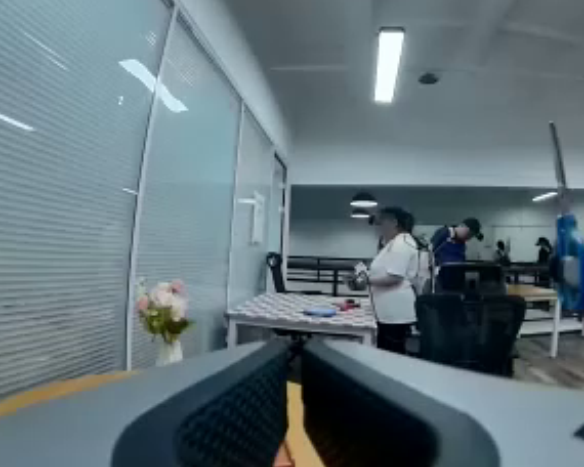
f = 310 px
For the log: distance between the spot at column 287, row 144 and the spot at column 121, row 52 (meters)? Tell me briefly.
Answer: roughly 3.17 m
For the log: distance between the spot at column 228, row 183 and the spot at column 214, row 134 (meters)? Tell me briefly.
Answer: roughly 0.41 m
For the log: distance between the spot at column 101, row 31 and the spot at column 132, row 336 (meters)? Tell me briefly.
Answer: roughly 1.21 m
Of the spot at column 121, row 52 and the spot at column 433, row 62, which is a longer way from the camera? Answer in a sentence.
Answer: I think the spot at column 433, row 62.
